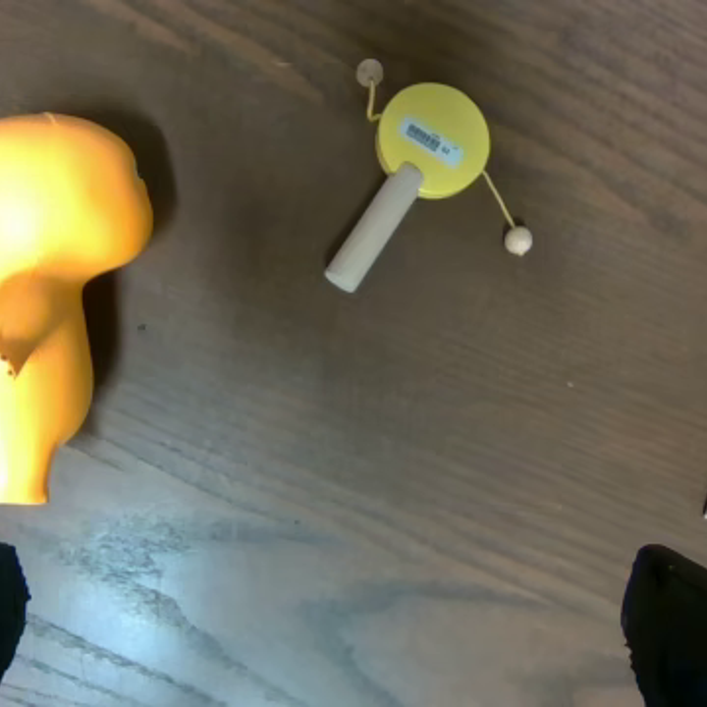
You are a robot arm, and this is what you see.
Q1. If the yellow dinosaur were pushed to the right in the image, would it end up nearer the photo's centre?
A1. yes

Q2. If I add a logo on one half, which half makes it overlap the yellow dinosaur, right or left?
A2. left

